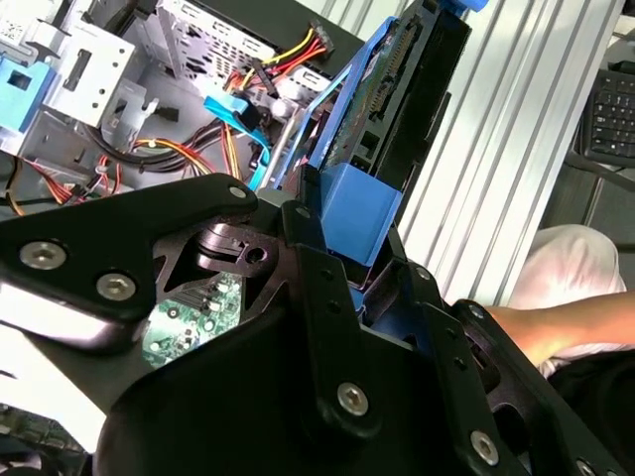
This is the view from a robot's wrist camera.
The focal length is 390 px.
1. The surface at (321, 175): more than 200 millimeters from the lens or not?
no
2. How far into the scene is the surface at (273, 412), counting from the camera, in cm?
6.4 centimeters
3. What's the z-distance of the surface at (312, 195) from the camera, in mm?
138 millimeters
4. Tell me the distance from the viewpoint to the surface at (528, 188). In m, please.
0.534 meters
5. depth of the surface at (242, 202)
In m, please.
0.108 meters
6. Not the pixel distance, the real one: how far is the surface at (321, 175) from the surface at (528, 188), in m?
0.481 meters
